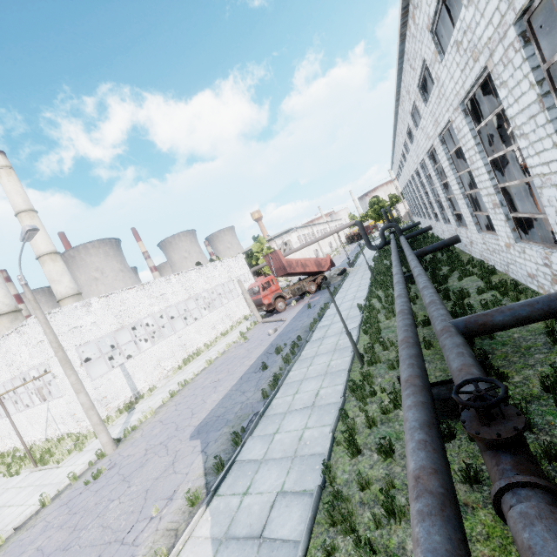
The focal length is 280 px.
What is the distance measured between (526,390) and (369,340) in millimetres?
5741

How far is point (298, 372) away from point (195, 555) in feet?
23.0

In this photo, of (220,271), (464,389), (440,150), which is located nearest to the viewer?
(464,389)

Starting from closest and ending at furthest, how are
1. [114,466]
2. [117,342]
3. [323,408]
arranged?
[323,408] < [114,466] < [117,342]

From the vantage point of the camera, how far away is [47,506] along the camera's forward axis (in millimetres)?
10609

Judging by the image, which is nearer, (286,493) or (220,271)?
(286,493)

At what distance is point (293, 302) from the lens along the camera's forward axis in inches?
1106

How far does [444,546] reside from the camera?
115 inches

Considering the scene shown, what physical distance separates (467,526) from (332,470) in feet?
8.82

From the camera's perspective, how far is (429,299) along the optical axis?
31.8 ft

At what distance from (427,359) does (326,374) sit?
11.9ft

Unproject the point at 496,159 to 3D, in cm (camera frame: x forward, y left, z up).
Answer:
(985, -771, 420)

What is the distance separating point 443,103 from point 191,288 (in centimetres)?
2529

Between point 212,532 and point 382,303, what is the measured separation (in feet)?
42.9

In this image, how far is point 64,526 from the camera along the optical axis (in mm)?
8805

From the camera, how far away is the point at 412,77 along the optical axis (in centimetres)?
1337

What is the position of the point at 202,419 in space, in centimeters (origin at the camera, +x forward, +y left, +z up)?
(1180, 323, -599)

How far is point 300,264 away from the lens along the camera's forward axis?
1144 inches

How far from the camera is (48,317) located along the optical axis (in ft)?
57.1

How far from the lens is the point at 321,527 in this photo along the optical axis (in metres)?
5.07

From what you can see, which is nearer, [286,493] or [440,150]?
[286,493]

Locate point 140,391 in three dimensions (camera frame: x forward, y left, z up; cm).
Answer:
(2061, 1021, -834)

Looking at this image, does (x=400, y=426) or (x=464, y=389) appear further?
(x=400, y=426)
